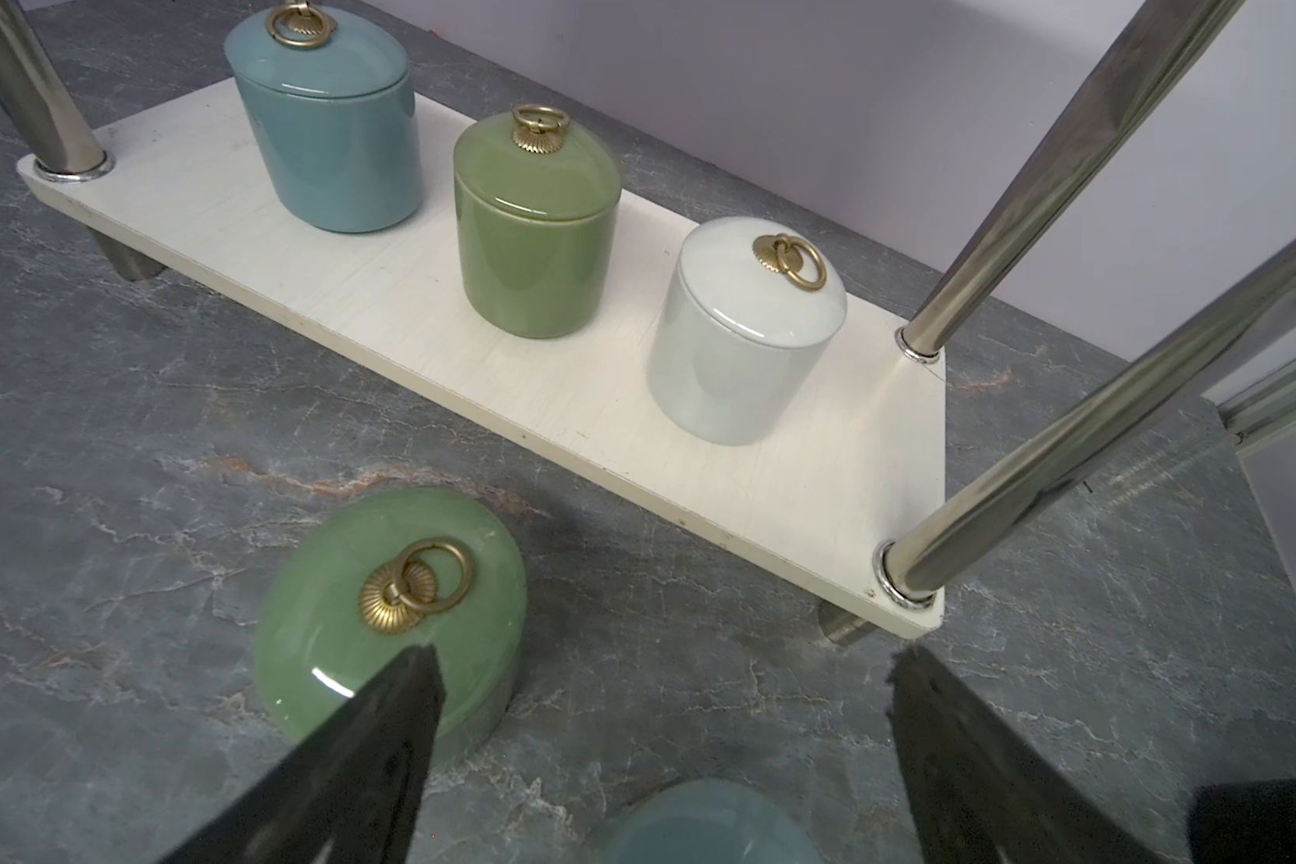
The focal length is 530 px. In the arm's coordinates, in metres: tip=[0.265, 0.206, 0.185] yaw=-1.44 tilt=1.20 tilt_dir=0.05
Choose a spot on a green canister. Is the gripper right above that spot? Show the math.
Green canister: at (328, 615)
Spot straight below the gripper: (576, 795)
Gap right in the image: about -0.087 m
Gap up in the image: about 0.030 m
Image right, in the arm's axes = (cos(yaw), sin(yaw)) = (cos(-1.44), sin(-1.44)) = (0.130, -0.991)
Image up, in the arm's axes = (-sin(yaw), cos(yaw)) = (0.991, 0.130)
Move = gap right * image right + gap up * image up = -0.087 * (0.130, -0.991) + 0.030 * (0.991, 0.130) = (0.018, 0.090) m
New position = tip + move = (0.265, 0.206) + (0.018, 0.090) = (0.283, 0.296) m
Distance to move = sqrt(0.018^2 + 0.090^2) = 0.092 m
Lined up (within 0.02 m)? 0.092 >= 0.02, so no
